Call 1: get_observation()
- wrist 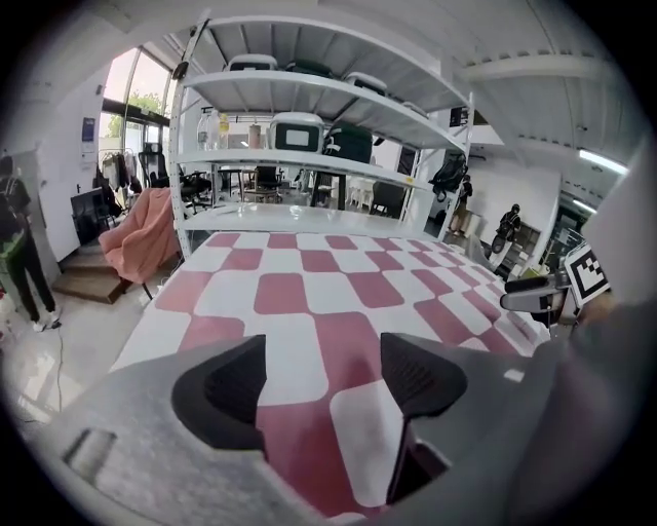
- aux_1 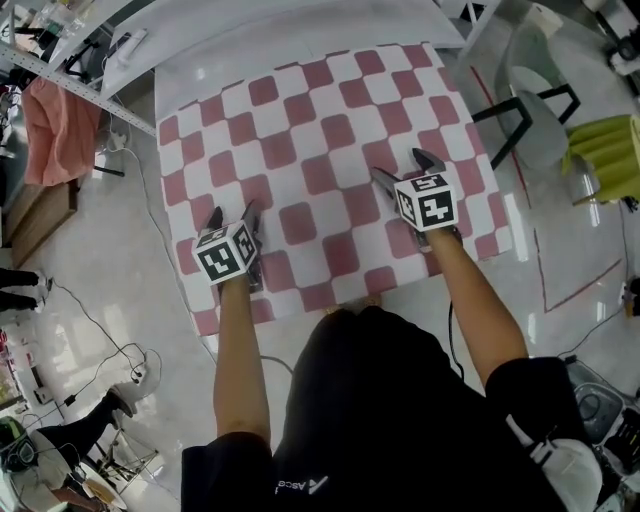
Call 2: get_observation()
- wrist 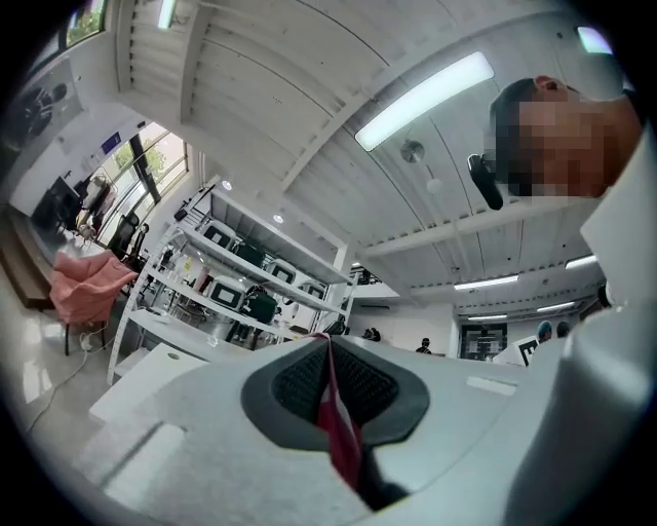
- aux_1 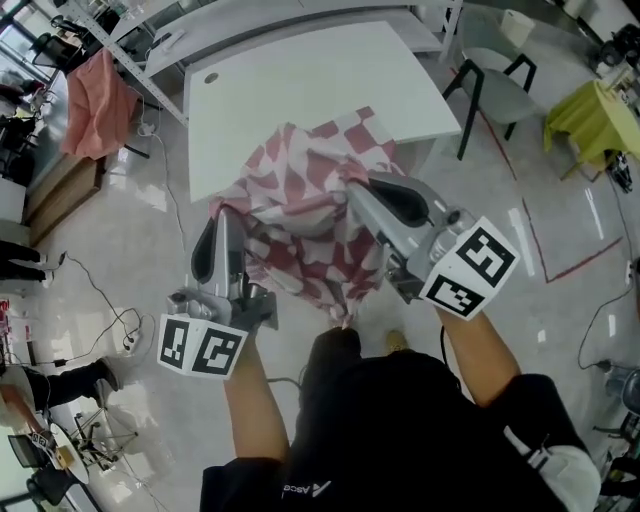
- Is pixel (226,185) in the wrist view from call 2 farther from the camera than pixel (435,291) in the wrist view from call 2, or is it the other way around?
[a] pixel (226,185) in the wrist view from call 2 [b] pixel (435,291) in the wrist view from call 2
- a
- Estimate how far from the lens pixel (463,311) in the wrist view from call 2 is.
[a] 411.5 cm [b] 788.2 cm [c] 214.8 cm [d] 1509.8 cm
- a
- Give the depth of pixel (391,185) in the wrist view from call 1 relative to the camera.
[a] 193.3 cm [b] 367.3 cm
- a
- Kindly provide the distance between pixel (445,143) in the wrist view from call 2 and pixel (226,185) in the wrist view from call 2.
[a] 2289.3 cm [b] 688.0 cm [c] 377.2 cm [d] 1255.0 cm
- b
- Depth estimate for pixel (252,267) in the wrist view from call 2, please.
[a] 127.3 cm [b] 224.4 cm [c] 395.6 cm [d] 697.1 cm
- a
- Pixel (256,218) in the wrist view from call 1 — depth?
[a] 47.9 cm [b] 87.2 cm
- b
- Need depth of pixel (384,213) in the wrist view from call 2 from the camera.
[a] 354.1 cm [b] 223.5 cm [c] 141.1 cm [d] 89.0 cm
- b
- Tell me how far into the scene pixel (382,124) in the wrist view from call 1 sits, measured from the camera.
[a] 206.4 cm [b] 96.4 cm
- b
